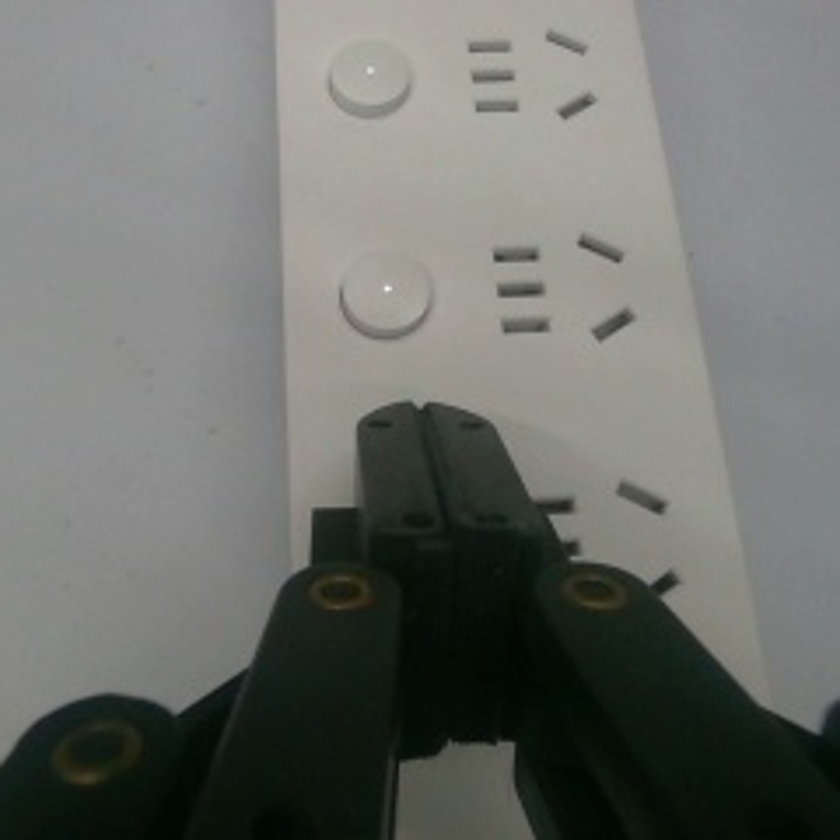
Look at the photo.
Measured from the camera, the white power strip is 13cm away.
